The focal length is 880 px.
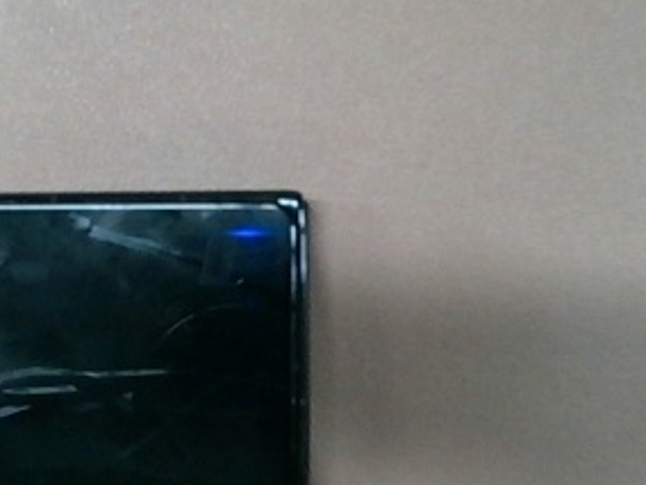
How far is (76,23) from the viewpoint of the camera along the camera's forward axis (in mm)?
170

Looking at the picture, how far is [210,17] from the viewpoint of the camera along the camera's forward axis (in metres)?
0.172

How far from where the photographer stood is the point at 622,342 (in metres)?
0.183

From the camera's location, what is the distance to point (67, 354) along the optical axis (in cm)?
16.7

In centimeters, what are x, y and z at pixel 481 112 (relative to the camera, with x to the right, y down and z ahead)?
(3.0, -2.5, 17.7)

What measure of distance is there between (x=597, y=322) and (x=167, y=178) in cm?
8.9

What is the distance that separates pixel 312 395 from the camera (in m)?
0.179

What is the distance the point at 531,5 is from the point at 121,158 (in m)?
0.085

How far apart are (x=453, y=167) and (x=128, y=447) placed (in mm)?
84

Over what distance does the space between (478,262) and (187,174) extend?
0.060 m

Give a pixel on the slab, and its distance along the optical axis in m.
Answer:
(126, 479), 0.169 m

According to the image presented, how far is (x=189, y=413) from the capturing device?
0.169 m

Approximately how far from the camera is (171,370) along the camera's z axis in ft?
0.550

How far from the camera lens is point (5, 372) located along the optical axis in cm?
16.6

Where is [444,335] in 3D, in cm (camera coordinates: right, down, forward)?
(2.3, 1.8, 18.0)
